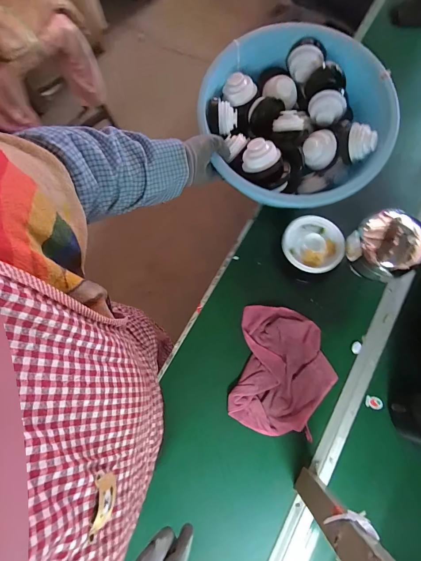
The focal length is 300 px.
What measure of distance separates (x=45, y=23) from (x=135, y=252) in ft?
3.097

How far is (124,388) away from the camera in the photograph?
11.58 inches

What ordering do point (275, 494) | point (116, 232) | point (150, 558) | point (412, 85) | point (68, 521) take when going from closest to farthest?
point (68, 521), point (150, 558), point (275, 494), point (412, 85), point (116, 232)

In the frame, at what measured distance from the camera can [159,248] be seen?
1612 mm

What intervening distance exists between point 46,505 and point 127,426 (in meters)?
0.102

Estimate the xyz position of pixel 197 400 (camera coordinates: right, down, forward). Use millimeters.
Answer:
(-30, 266, 670)

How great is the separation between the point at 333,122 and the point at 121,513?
0.716 m

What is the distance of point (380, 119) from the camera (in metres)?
0.591

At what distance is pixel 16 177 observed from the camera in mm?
247

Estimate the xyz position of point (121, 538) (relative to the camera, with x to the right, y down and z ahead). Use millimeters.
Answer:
(-80, 233, 274)

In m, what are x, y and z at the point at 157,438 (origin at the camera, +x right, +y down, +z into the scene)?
(-0.072, 0.215, 0.412)

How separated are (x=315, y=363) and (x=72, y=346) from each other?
0.495m

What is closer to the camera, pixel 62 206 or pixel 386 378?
pixel 62 206

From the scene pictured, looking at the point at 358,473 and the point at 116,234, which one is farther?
the point at 116,234

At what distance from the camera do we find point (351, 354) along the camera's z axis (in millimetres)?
623

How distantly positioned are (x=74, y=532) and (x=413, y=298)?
0.711m

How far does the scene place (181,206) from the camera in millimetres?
1596

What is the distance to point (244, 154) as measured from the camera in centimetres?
57.4

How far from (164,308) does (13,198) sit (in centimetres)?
136.3

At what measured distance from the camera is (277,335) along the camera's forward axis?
0.629 metres

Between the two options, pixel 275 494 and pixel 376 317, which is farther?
pixel 376 317

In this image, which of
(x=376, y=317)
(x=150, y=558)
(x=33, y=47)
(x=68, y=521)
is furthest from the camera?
(x=33, y=47)

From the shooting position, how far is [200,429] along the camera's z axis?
65.2 centimetres
